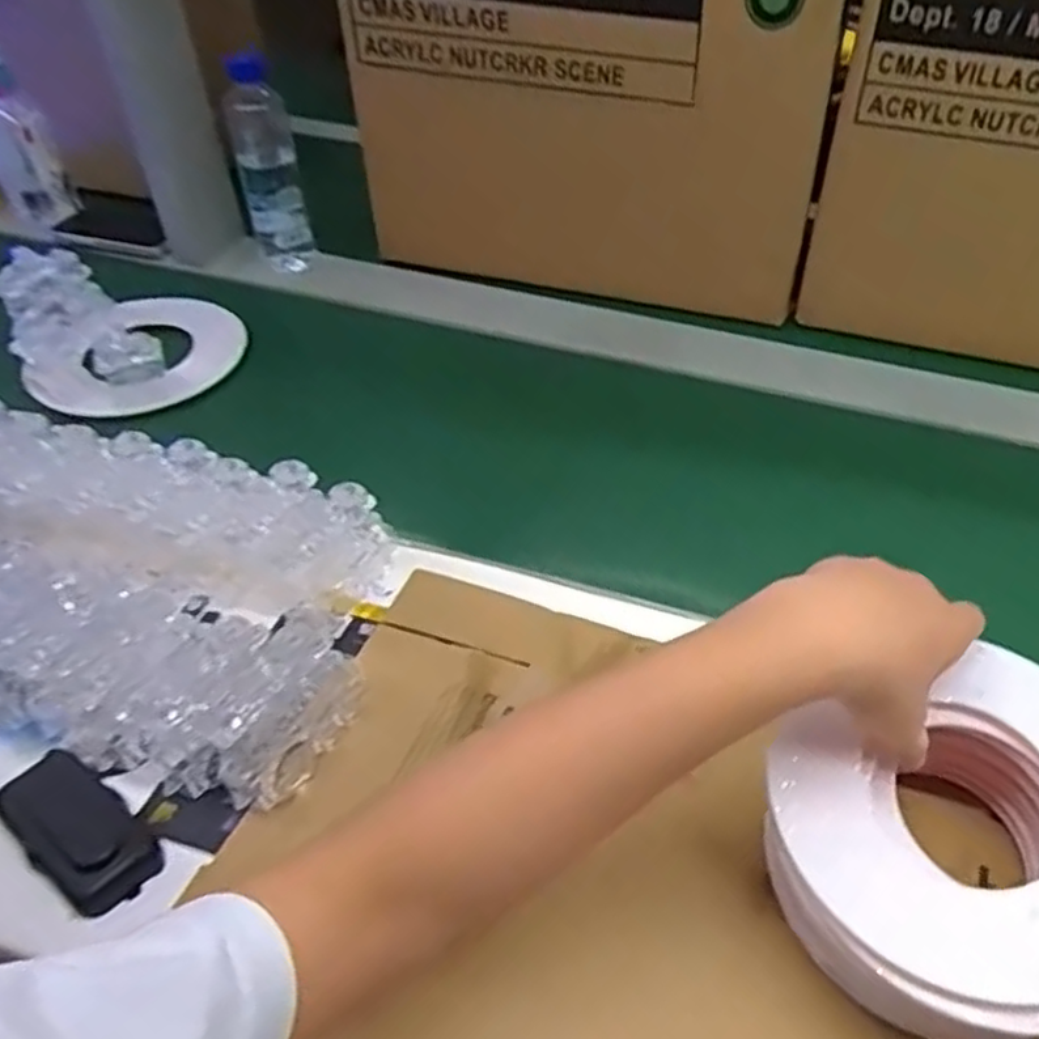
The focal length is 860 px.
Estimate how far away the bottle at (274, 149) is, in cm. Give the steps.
Edge pixels: (241, 52), (292, 272)
Physical span: about 23.4 cm
Apparent span = sqrt((292 - 241)^2 + (272 - 52)^2) = 226 px
Depth = focal length * physical span / apparent span = 860 * 23.4 / 226 = 89.0 cm
